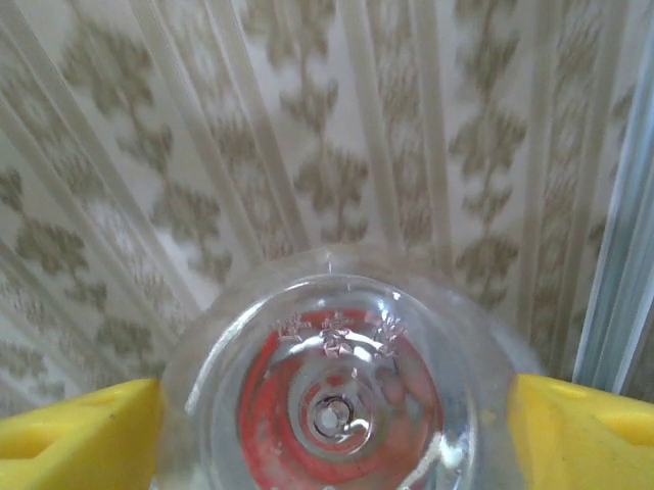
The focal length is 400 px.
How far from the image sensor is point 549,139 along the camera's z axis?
0.352 meters

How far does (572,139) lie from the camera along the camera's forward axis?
13.92 inches

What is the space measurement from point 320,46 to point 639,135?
286 millimetres

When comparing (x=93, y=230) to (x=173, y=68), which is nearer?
(x=173, y=68)

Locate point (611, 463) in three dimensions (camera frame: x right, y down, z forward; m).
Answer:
(0.043, 0.034, 0.061)

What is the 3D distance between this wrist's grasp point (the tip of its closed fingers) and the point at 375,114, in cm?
27.9

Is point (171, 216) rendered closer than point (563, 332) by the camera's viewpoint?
Yes

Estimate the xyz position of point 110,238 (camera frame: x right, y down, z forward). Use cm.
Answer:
(-21.3, -0.6, 38.4)

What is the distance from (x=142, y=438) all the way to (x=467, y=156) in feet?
1.116

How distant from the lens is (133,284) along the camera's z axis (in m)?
0.420

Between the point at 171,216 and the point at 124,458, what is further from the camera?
the point at 171,216

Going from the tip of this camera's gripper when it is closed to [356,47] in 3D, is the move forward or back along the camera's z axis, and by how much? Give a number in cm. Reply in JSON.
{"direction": "forward", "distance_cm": 20.6}

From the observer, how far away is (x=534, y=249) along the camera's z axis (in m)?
0.427

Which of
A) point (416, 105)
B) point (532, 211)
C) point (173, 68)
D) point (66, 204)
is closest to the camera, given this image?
point (173, 68)

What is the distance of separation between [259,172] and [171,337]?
24.5cm

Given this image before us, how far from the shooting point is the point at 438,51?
11.97 inches

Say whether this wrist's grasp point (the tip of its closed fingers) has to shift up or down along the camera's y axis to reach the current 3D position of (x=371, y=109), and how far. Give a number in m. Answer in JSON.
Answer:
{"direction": "up", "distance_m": 0.147}

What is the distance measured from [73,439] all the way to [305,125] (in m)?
0.298

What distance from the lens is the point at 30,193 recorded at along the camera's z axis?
351mm

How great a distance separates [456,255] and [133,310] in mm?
359

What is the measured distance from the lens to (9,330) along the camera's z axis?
1.468 feet

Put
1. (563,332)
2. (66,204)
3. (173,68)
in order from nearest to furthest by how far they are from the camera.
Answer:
(173,68) < (66,204) < (563,332)

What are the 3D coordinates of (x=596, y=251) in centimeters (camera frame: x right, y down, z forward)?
(29.1, 0.8, 43.2)

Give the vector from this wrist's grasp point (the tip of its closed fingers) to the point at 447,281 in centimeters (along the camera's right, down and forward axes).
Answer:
(13.0, 0.5, 35.2)

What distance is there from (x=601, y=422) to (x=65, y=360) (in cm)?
56.7

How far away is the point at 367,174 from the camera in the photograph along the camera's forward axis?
0.362 m

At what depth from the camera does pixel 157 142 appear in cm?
33.2
